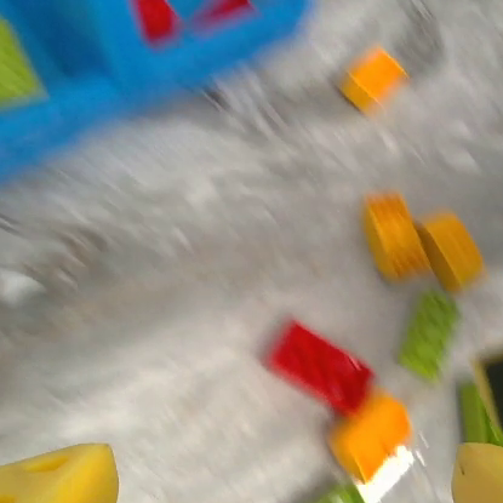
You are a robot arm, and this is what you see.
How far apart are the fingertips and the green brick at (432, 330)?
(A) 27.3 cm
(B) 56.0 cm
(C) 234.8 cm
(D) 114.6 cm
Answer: A
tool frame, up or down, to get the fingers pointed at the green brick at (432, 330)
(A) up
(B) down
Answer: B
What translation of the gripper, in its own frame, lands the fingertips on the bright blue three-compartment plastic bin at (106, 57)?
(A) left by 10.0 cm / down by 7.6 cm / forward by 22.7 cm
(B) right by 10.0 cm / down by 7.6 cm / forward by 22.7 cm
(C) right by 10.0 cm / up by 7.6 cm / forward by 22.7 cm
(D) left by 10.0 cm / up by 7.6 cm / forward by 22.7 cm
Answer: D
